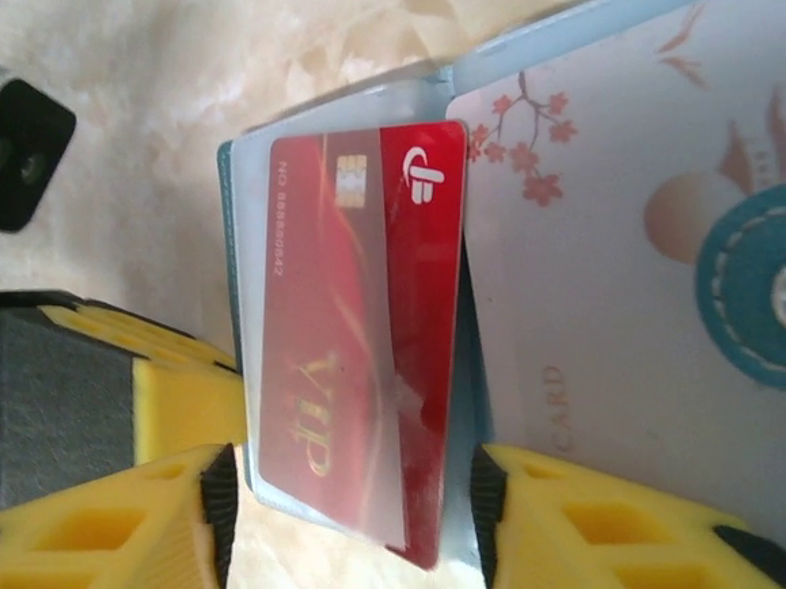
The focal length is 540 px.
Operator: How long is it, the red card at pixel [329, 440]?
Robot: 8.5 centimetres
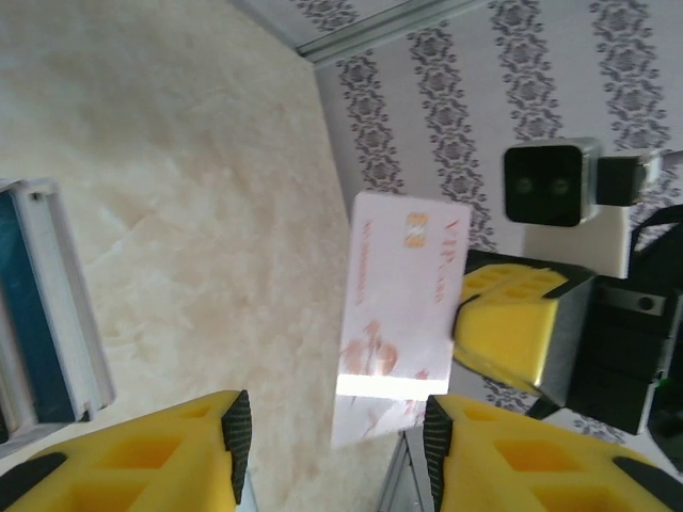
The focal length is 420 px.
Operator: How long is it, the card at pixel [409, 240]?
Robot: 8.4 centimetres
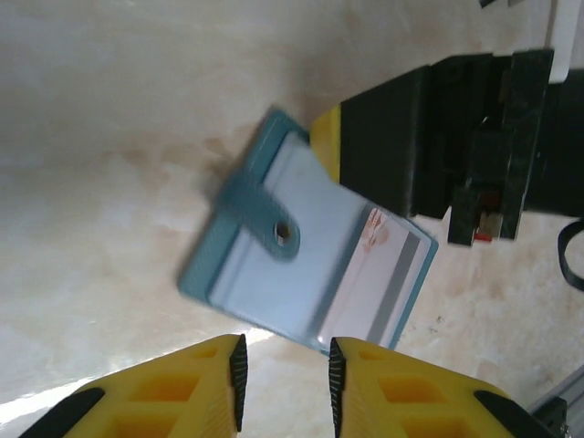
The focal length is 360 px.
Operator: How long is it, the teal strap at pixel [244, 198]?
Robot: 5.3 centimetres
